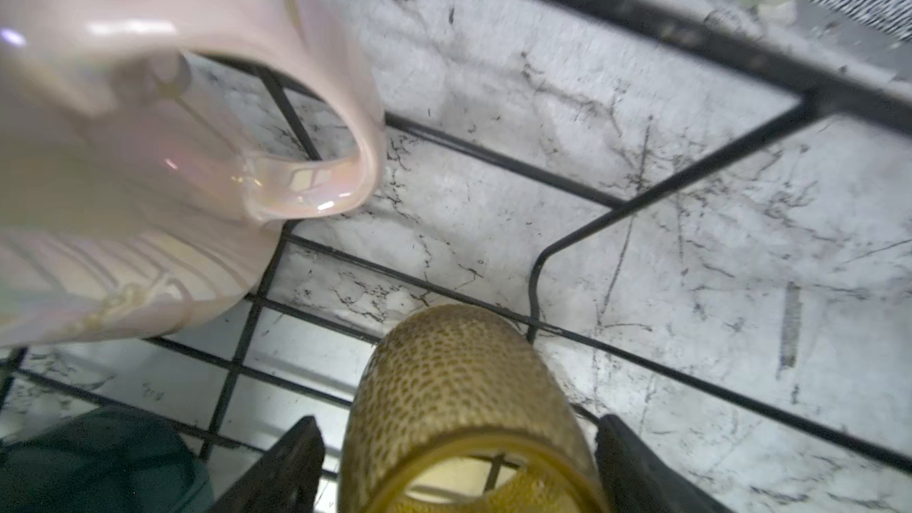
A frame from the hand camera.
Prompt: In the wrist camera image, what side-to-side and up-down translation aligns the tool tip with the dish rack at (828, 94) (inches)? Digits only. Count left and up as positive.
Response: (-2.3, +3.3)

Prompt: How far is it from the fingertips to the pale pink mug at (140, 245) (inches)? Digits only.
Response: 3.6

